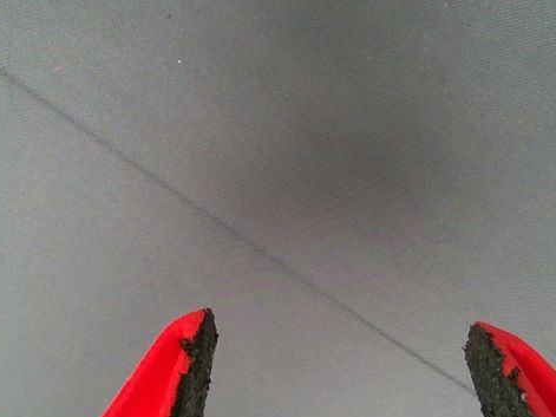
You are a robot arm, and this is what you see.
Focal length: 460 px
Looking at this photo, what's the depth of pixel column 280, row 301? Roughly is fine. 216 millimetres.
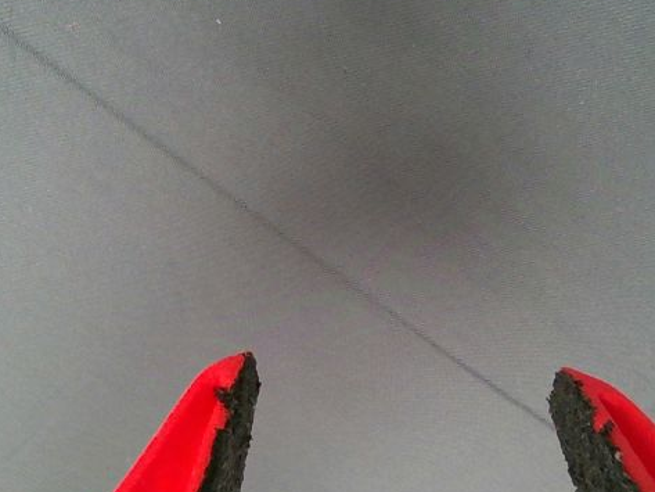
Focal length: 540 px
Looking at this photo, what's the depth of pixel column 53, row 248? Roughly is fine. 200 millimetres.
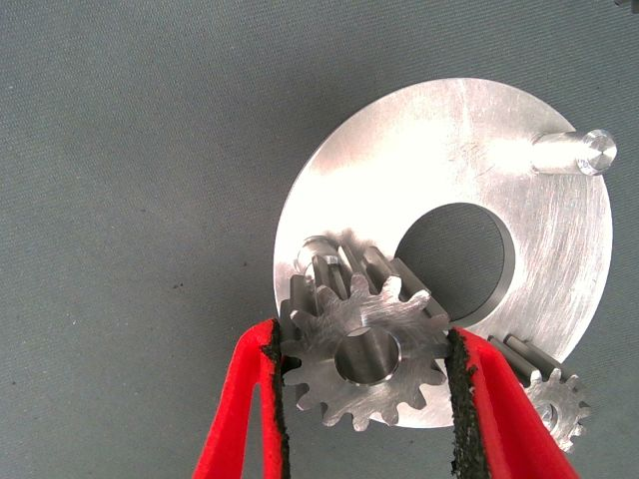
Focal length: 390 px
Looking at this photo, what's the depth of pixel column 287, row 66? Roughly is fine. 126 millimetres.
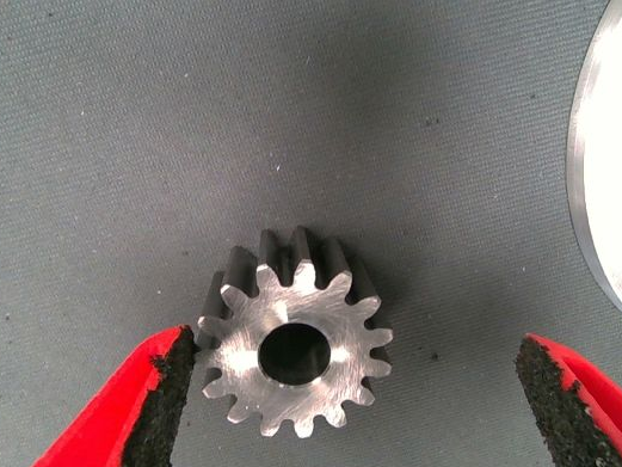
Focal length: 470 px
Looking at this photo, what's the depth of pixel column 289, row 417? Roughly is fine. 100 millimetres.
